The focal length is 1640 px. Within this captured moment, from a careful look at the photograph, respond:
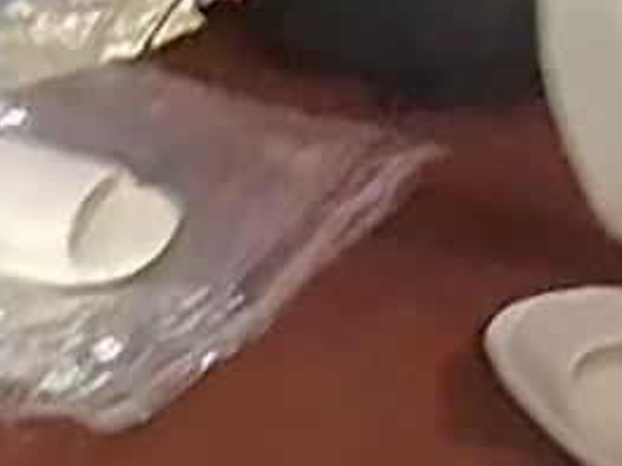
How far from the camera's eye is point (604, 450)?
2.456 feet

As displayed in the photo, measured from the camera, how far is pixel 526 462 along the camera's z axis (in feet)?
2.52

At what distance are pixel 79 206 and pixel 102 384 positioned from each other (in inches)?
7.07

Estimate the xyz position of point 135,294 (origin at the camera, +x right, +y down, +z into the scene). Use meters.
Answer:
(-0.091, 0.033, 0.886)

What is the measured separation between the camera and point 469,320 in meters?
0.83

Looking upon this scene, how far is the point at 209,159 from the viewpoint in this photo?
1033 millimetres

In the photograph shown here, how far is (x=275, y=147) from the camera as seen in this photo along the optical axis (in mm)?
1008

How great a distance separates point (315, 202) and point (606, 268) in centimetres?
17.1

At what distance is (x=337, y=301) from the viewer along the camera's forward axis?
2.770 ft

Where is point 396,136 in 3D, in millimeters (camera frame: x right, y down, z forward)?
(50, -57, 970)

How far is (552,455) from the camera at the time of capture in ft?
2.51

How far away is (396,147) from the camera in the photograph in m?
0.96

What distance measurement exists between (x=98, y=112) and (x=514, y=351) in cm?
39.8

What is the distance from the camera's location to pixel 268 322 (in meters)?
0.85

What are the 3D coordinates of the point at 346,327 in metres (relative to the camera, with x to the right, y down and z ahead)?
(0.018, 0.048, 0.841)

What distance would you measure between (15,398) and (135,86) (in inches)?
13.15
